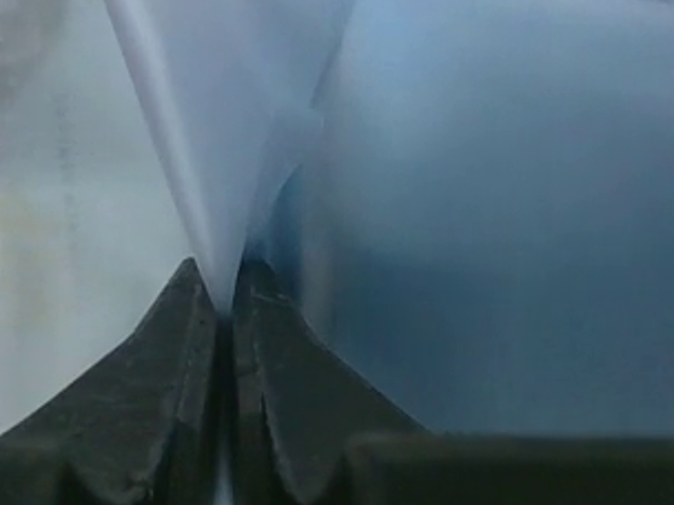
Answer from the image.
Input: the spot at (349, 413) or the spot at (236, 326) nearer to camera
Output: The spot at (349, 413)
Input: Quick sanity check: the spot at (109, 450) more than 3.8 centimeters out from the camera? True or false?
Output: True
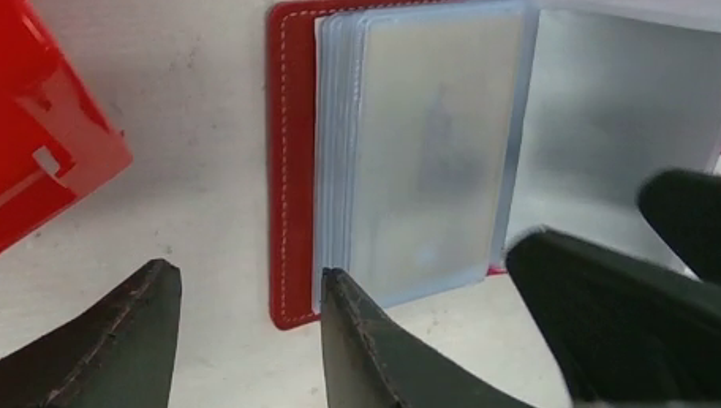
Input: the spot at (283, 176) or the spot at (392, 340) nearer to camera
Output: The spot at (392, 340)
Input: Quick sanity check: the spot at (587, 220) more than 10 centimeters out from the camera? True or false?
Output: True
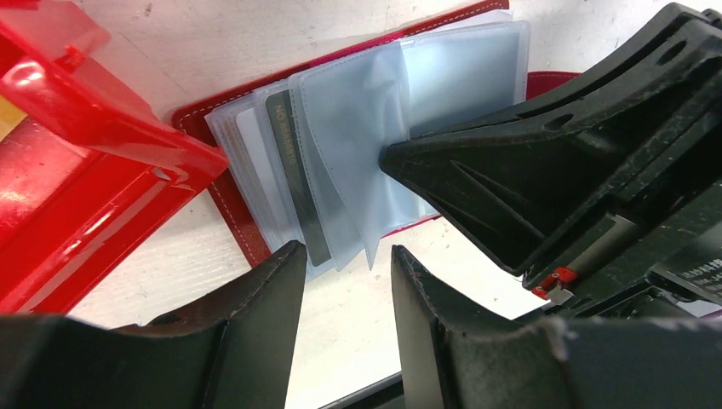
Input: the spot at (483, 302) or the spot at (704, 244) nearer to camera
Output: The spot at (704, 244)
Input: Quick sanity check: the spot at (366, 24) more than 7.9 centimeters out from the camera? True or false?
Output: True
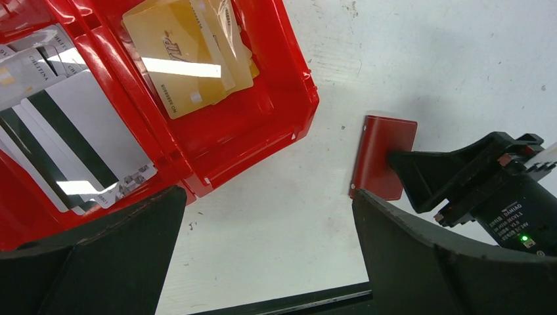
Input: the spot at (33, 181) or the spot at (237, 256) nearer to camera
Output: The spot at (33, 181)
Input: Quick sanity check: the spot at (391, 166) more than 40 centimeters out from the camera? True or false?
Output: False
